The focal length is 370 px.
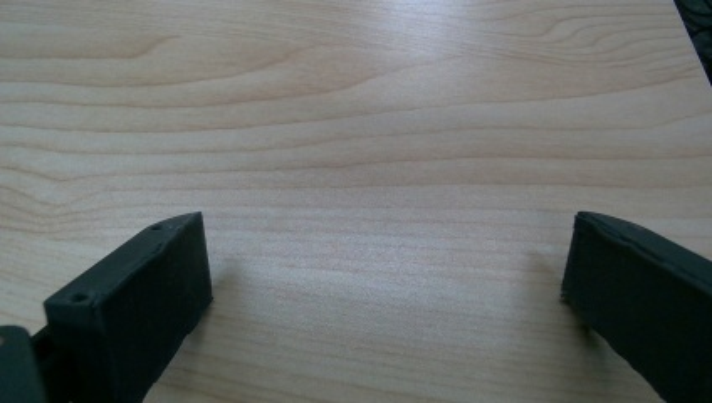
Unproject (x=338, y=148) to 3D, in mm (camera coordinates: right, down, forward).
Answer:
(-5, -17, 117)

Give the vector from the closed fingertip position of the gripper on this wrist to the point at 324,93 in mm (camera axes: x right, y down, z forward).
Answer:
(-19, -44, 16)

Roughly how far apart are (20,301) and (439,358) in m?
0.110

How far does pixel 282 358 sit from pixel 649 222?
0.360 feet

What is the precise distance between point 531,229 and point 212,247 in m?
0.091

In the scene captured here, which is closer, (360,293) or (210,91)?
(360,293)

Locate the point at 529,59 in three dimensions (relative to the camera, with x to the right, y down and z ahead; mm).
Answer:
(65, -53, 135)

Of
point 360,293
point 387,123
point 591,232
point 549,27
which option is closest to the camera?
point 591,232

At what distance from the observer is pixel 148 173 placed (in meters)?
0.113

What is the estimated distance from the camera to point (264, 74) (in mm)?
132

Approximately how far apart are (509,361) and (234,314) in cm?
7.0

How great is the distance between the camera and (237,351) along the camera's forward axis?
0.090 m

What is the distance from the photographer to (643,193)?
11.0 centimetres

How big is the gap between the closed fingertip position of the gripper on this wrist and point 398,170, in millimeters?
17

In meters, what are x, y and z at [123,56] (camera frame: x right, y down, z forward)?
(-0.088, -0.055, 0.137)

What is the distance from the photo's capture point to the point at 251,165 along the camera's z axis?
0.115m

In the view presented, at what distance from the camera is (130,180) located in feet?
0.369

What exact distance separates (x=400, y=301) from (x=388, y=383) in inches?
0.78

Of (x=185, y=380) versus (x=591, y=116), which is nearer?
(x=185, y=380)

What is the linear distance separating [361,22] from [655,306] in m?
0.131

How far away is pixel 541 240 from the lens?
0.338 feet

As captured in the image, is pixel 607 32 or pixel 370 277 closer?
pixel 370 277

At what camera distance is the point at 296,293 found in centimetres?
9.7

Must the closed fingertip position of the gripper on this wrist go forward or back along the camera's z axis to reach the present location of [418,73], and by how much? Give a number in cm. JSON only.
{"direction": "forward", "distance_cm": 2.0}

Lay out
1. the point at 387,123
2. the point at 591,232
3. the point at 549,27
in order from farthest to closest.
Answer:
1. the point at 549,27
2. the point at 387,123
3. the point at 591,232

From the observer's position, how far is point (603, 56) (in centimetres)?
13.6

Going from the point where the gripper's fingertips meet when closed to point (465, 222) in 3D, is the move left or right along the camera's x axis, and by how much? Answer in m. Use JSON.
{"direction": "right", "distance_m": 0.023}
